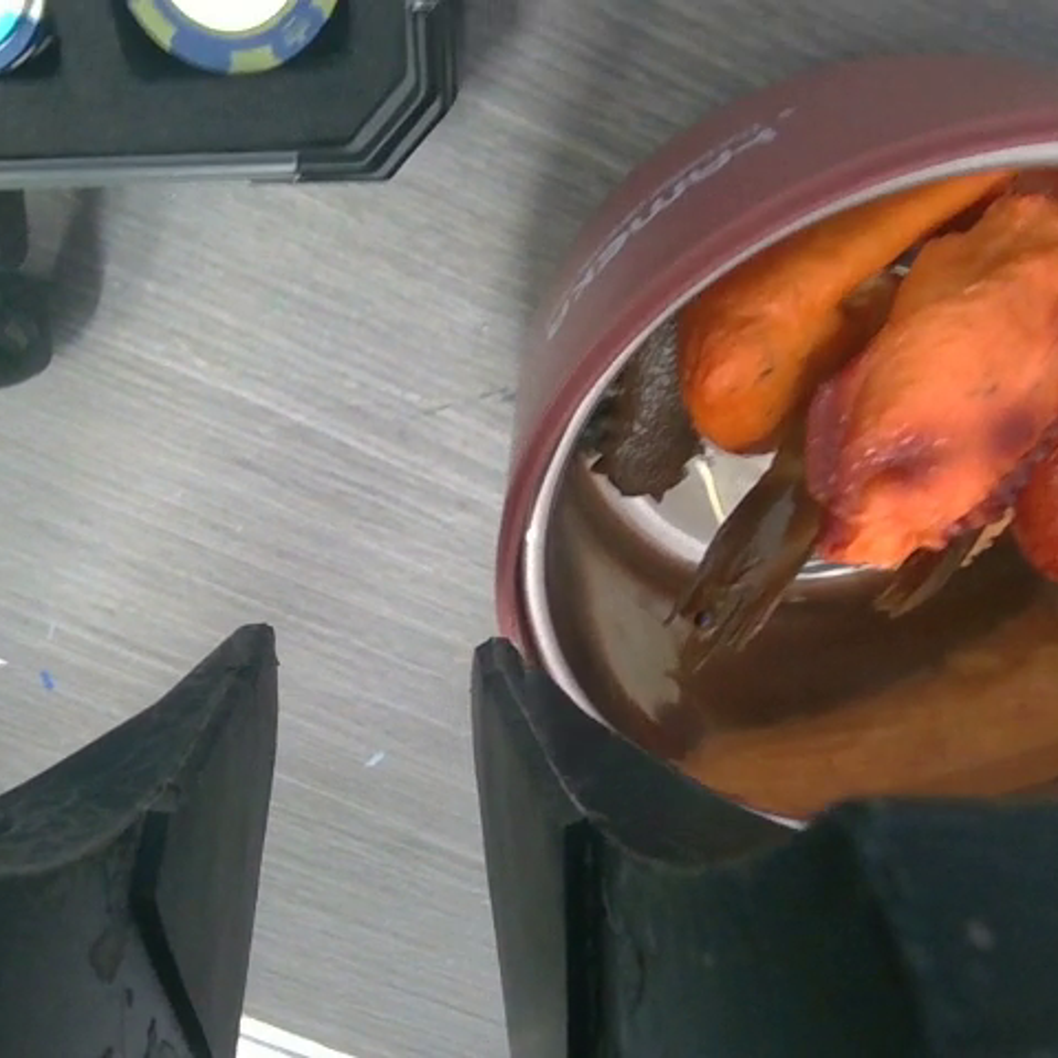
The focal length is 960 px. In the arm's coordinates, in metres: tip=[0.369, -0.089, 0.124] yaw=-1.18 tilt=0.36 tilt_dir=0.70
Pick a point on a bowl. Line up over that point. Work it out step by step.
Bowl: pixel (1041, 688)
Spot straight below the gripper: (426, 390)
Gap right in the picture ≈ 0.145 m
Gap up in the picture ≈ -0.045 m
Picture right, in the arm's axes = (cos(yaw), sin(yaw)) = (cos(-1.18), sin(-1.18)) = (0.381, -0.925)
Picture up, in the arm's axes = (-sin(yaw), cos(yaw)) = (0.925, 0.381)
Move = gap right × picture right + gap up × picture up = 0.145 × (0.381, -0.925) + (-0.045) × (0.925, 0.381) = (0.014, -0.151) m
New position = tip + move = (0.369, -0.089) + (0.014, -0.151) = (0.383, -0.240) m
Length of the move = √(0.014² + (-0.151)²) = 0.152 m
Lined up before moving (within 0.02 m)? 0.152 ≥ 0.02, so no
